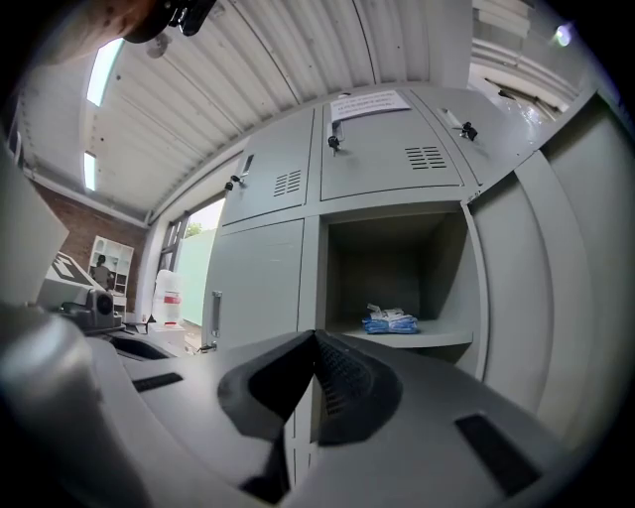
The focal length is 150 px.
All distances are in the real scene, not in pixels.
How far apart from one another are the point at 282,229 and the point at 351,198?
14.2cm

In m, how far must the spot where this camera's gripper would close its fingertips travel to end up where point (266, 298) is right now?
0.177

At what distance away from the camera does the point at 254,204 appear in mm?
340

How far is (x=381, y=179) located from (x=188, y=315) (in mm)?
2415

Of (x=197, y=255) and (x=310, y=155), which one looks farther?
(x=197, y=255)

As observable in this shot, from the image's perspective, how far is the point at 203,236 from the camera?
174.3cm

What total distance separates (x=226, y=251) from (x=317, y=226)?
9.35 inches

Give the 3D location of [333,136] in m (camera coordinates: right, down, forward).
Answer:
(0.034, -0.247, 0.262)

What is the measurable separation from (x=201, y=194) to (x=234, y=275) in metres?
2.436

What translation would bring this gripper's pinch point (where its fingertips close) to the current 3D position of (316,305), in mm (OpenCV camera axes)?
(4, 23, 118)

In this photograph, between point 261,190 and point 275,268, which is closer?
point 275,268

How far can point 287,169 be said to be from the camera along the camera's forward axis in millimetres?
333

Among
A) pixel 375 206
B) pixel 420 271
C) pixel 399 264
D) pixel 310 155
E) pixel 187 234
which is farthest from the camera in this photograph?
pixel 187 234

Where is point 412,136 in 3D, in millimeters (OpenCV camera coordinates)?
(199, -251, 235)

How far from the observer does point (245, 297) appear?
278 mm

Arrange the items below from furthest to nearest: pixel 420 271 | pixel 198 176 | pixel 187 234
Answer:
pixel 187 234
pixel 198 176
pixel 420 271

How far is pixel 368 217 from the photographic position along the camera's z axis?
0.250 meters

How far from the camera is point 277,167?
35.0cm

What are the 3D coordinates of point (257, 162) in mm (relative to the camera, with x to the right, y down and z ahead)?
(-183, -285, 396)

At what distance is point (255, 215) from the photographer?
327 millimetres

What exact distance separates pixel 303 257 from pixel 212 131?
2.133m

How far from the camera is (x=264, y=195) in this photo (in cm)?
33.5

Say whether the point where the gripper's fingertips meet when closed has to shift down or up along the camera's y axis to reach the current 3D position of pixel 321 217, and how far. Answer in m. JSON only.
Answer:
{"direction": "up", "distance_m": 0.122}

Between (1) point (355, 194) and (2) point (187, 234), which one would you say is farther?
(2) point (187, 234)

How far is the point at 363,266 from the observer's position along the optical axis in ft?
1.967

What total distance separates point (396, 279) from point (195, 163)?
2.729 m

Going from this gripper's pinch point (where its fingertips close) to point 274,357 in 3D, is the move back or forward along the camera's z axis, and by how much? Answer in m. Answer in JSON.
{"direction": "back", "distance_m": 0.041}
